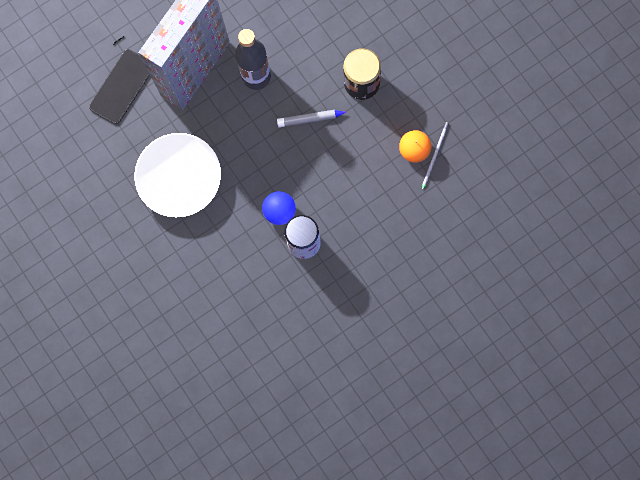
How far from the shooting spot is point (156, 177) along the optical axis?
243.1cm

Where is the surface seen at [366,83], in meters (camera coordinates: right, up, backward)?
(0.091, 0.307, -2.349)

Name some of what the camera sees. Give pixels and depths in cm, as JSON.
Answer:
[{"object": "phone", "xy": [120, 87], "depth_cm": 246.5}, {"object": "bowl", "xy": [177, 175], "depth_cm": 243.2}]

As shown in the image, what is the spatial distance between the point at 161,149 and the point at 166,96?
0.108 m

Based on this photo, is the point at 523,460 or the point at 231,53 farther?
the point at 231,53

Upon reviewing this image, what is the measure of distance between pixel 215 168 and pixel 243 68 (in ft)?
0.691

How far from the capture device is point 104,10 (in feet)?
8.222

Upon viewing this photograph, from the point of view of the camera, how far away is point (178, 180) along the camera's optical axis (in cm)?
243.0

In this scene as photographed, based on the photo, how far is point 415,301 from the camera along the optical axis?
2.374 metres

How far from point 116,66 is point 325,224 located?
546mm

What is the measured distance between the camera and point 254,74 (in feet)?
7.772

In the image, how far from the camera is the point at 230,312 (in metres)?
2.381

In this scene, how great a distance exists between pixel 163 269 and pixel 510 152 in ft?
2.424

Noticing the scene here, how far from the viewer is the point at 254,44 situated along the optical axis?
7.438 feet

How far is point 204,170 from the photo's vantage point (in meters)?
2.428

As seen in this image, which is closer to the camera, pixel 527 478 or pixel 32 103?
pixel 527 478

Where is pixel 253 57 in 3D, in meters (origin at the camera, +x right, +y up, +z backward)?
(-0.128, 0.351, -2.304)
